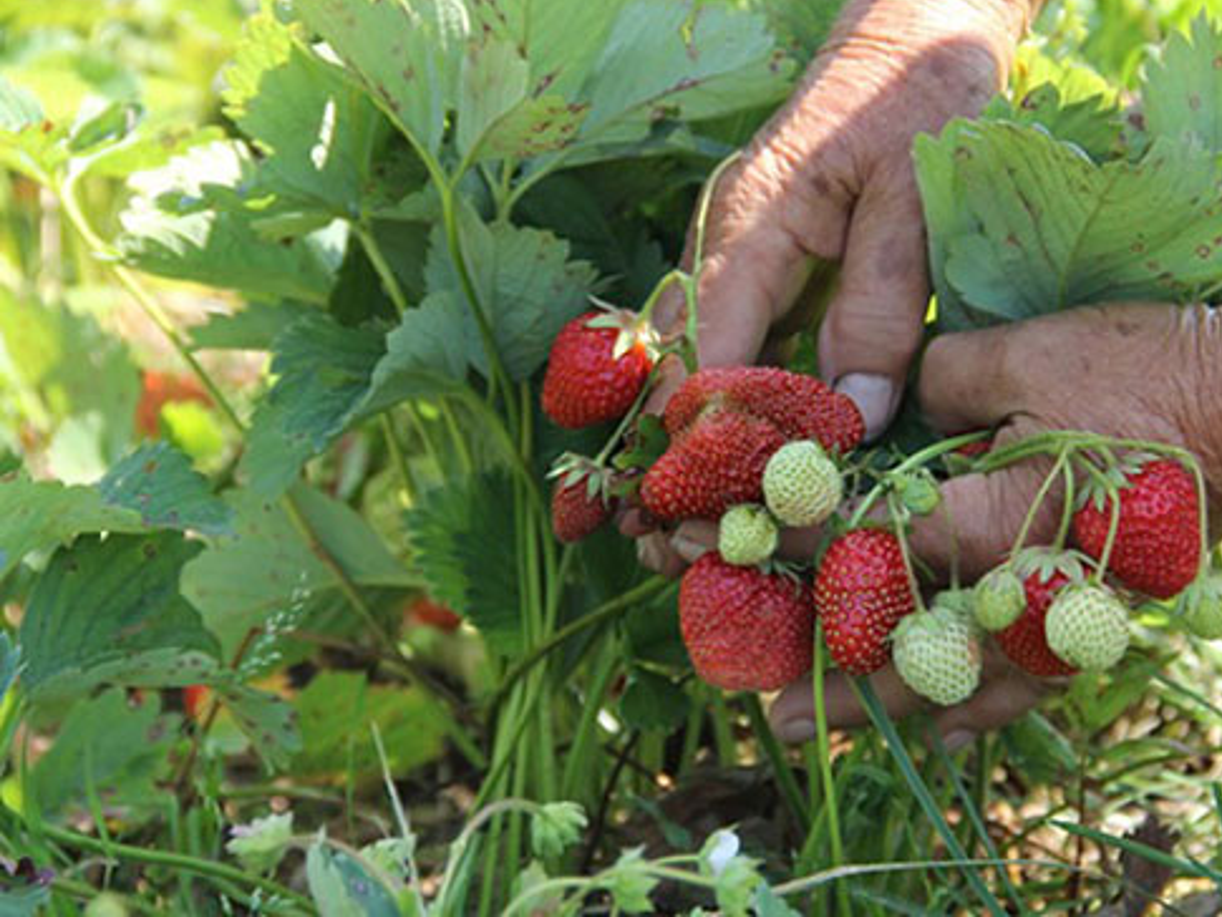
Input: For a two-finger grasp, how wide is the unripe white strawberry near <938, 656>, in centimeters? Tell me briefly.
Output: The unripe white strawberry near <938, 656> measures 2.6 cm across.
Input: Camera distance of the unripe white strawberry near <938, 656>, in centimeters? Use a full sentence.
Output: Seen from the camera, the unripe white strawberry near <938, 656> lies at a depth of 68.2 cm.
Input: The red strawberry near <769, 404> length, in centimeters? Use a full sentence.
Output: At full length, the red strawberry near <769, 404> measures close to 5.1 cm.
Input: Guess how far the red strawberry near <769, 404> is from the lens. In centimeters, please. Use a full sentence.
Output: Relative to the camera, the red strawberry near <769, 404> sits at a depth of 71.9 cm.
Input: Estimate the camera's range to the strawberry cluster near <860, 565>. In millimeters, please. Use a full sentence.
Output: The strawberry cluster near <860, 565> appears at a camera distance of 697 mm.
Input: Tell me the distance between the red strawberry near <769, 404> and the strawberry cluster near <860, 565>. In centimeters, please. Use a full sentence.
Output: The actual distance between the red strawberry near <769, 404> and the strawberry cluster near <860, 565> is close to 5.3 cm.
